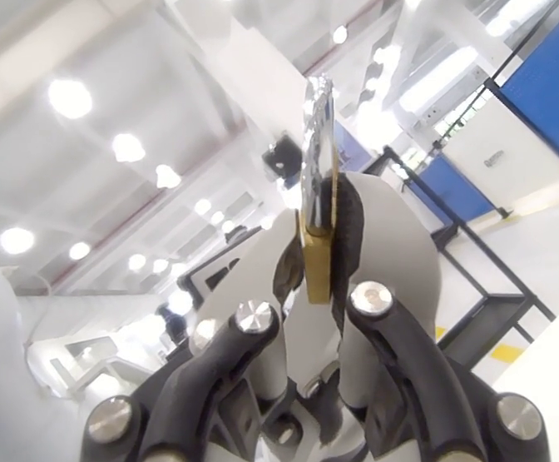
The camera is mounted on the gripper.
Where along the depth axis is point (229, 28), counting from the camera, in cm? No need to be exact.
313 centimetres
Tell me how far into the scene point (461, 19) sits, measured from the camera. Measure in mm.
5711 millimetres
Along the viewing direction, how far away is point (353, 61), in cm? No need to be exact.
589 centimetres
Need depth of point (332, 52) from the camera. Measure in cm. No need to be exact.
556 centimetres
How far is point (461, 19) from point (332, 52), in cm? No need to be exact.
219 centimetres
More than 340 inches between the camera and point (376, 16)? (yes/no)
no
